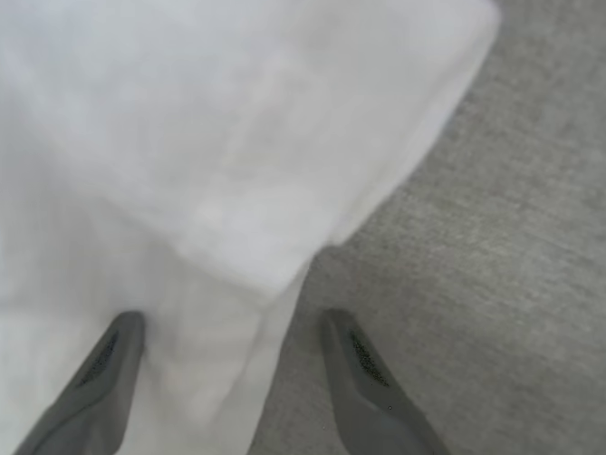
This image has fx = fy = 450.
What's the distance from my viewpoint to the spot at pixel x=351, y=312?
Roughly 8.7 centimetres from the viewpoint.
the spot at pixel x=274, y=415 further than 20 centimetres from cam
No.
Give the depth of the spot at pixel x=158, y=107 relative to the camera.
8.0 centimetres or so.
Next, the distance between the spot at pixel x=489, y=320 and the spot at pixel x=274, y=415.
Around 4.4 centimetres, point to point.
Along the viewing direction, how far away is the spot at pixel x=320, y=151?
8.2 centimetres from the camera.
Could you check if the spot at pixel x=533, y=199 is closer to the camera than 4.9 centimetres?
No.
